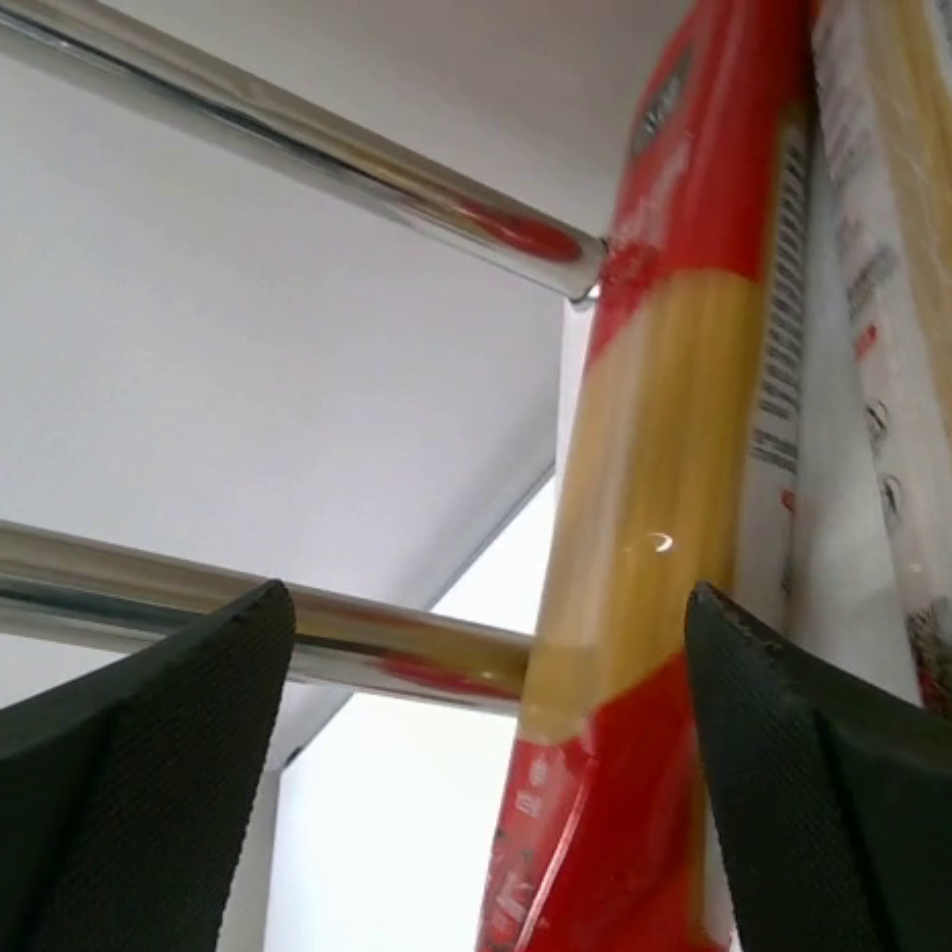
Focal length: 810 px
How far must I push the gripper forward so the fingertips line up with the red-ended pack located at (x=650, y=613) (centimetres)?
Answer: ~1.2 centimetres
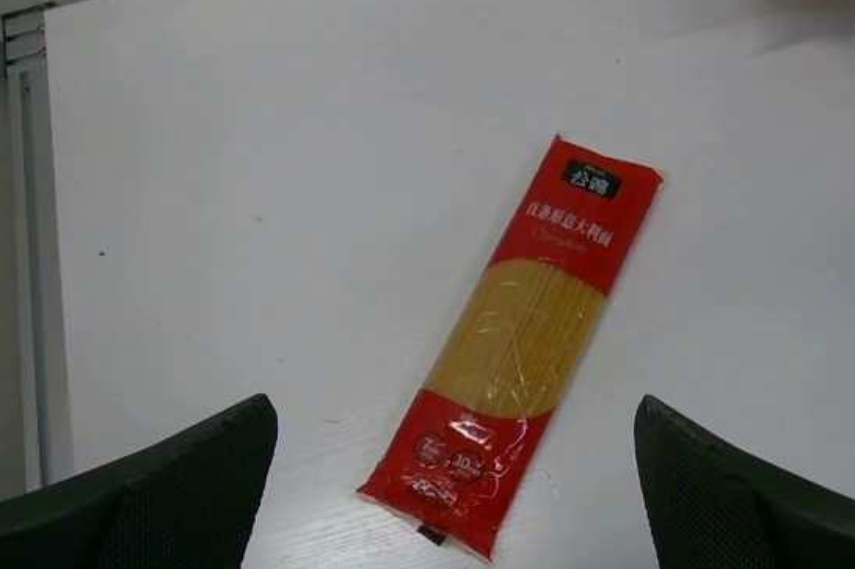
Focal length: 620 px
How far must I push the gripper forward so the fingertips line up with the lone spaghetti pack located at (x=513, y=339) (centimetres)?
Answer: ~16.4 centimetres
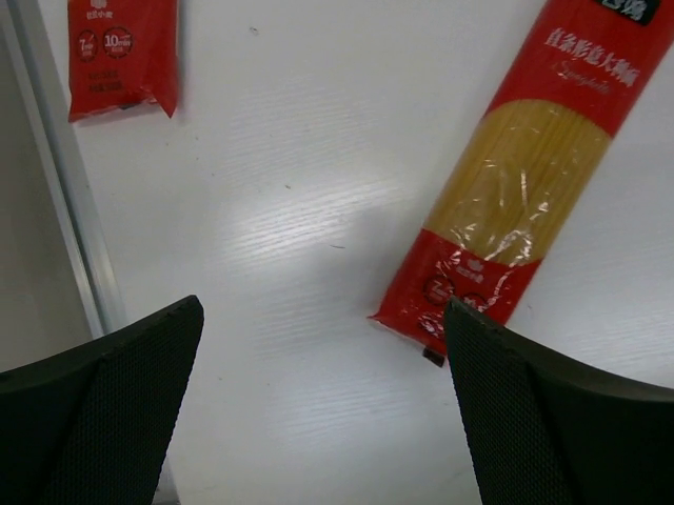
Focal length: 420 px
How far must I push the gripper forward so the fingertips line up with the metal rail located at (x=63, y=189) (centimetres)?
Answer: ~15.7 centimetres
